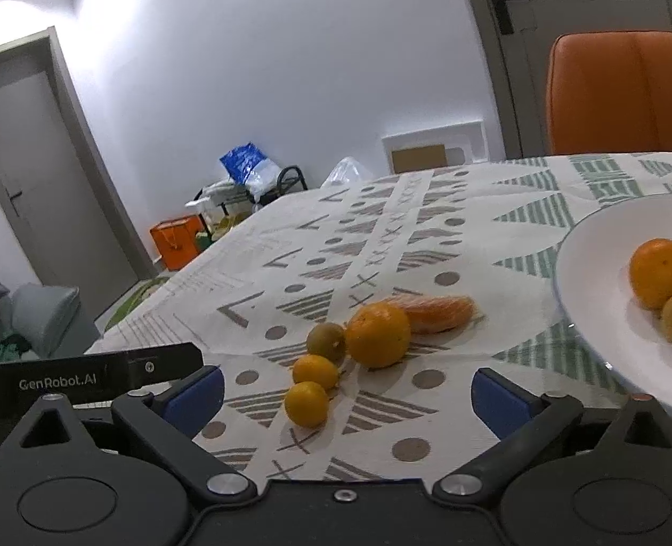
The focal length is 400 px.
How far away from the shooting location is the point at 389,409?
0.670 ft

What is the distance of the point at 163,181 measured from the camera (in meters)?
2.449

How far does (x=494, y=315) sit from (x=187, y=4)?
7.384 feet

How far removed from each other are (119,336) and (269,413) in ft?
0.806

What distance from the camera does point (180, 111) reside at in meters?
2.086

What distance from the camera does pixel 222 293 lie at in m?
0.384

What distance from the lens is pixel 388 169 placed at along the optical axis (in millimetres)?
1801

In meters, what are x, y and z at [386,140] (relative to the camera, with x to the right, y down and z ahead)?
(0.223, -0.593, 1.708)

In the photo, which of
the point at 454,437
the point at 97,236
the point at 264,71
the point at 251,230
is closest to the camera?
the point at 454,437

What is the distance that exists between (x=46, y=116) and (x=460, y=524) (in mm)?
3029

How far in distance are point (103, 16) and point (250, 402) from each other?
111.51 inches

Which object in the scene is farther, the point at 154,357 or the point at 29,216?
the point at 29,216

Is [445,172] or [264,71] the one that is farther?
[264,71]

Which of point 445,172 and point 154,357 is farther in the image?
point 445,172

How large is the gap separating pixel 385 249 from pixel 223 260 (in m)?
0.216

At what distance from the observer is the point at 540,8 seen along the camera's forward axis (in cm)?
114.4

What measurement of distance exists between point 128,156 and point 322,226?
2.599 metres

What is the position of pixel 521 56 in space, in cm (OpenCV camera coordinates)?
(73.5, -86.7, 129.3)

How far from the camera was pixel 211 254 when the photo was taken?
1.657 ft

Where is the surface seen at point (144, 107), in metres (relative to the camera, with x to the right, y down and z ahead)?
(-1.227, -1.050, 2.169)

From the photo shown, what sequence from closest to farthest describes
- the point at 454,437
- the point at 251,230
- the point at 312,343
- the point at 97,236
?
the point at 454,437
the point at 312,343
the point at 251,230
the point at 97,236

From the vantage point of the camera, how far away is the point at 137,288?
8.722 feet

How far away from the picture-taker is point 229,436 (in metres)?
0.221
